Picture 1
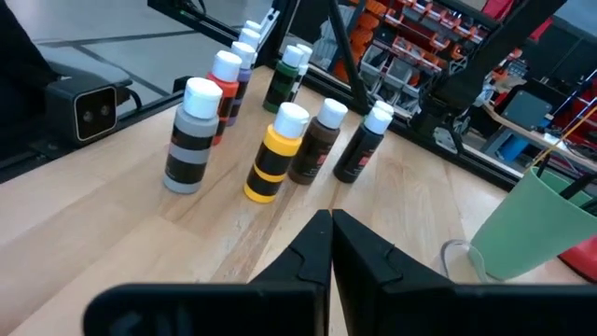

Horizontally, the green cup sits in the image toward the right.
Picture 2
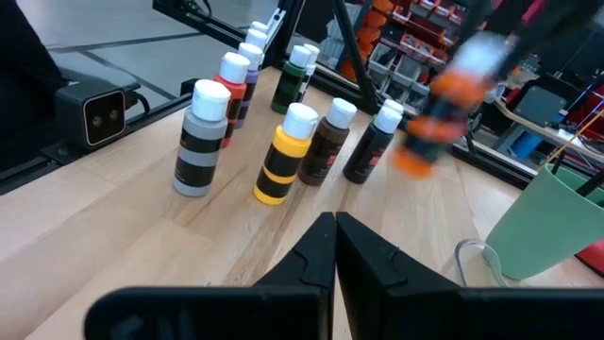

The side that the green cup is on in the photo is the right.
